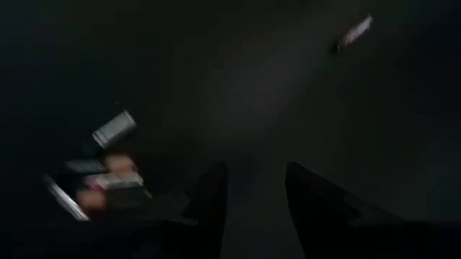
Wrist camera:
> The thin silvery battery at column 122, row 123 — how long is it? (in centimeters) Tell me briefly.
3.5 centimetres or so.
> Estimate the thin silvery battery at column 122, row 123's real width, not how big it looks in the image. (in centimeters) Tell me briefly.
My estimate is 1.5 centimetres.
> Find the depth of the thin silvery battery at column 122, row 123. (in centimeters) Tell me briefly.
Its depth is about 19.7 centimetres.
